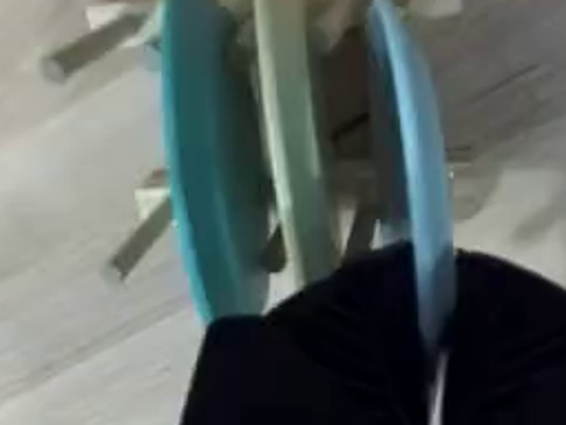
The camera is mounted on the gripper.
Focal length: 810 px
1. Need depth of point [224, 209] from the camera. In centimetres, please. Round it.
22
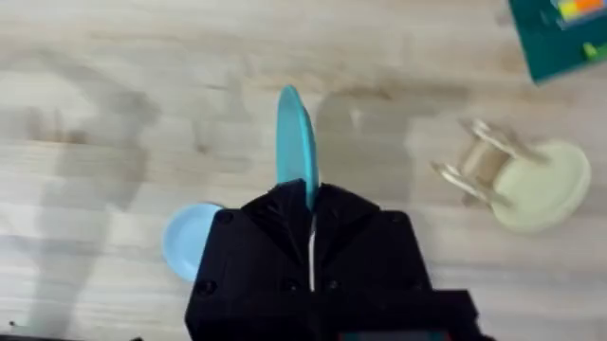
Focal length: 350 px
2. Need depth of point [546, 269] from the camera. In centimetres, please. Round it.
47
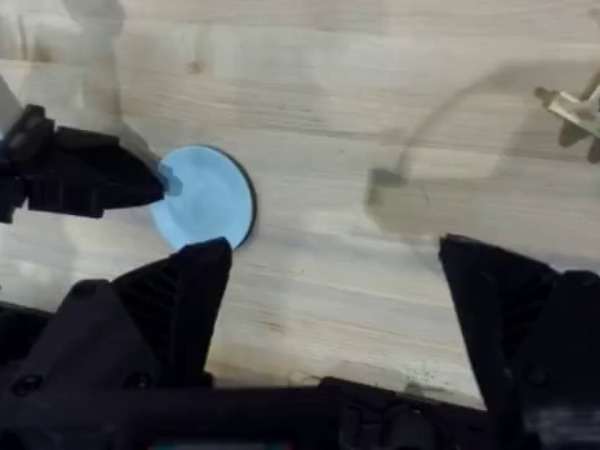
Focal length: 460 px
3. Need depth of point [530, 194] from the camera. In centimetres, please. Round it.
37
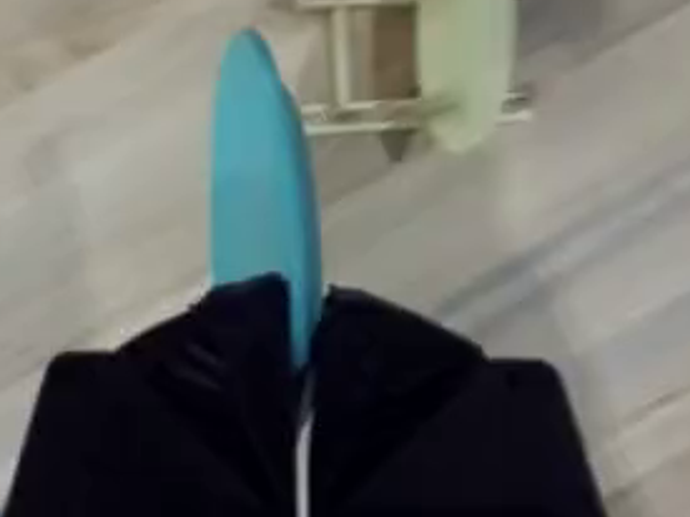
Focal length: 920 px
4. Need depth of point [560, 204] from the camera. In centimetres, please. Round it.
53
